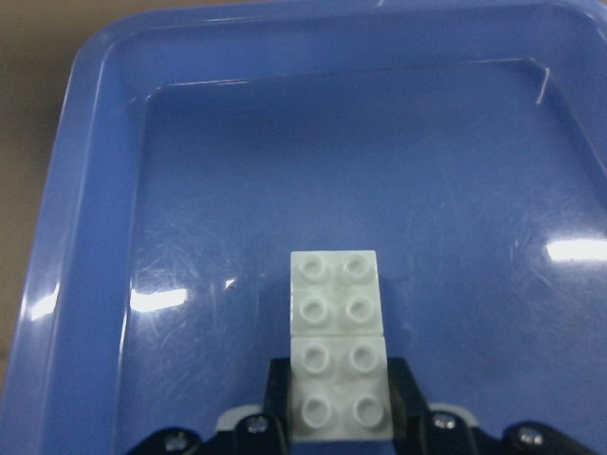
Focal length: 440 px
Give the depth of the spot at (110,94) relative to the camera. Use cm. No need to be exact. 21 cm.
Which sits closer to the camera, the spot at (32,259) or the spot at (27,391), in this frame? The spot at (27,391).
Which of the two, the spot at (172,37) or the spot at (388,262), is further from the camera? The spot at (172,37).
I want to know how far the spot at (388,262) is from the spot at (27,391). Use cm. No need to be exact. 13 cm.
